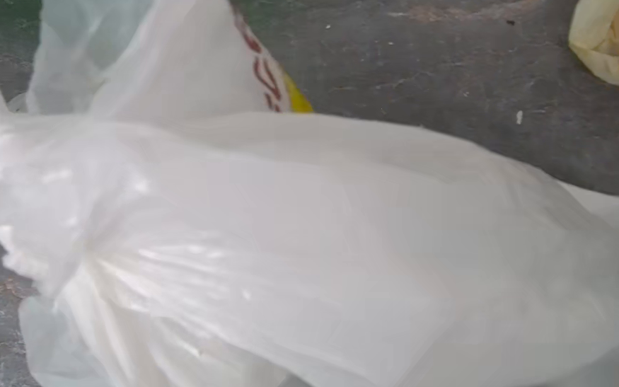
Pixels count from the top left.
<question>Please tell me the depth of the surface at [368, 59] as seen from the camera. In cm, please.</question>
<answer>35.8</answer>
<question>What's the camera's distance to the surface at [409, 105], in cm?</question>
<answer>35.0</answer>
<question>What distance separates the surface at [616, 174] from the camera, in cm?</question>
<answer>33.6</answer>
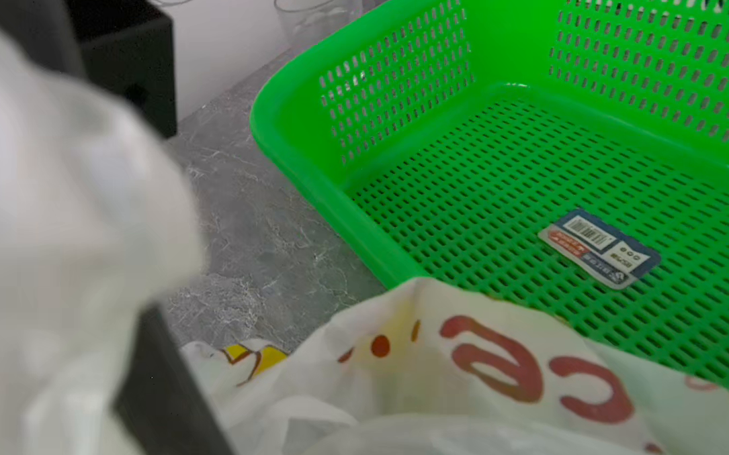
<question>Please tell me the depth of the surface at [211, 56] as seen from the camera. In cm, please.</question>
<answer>57.9</answer>
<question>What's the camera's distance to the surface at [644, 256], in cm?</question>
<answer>28.7</answer>
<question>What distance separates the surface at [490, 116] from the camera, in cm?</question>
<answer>39.8</answer>
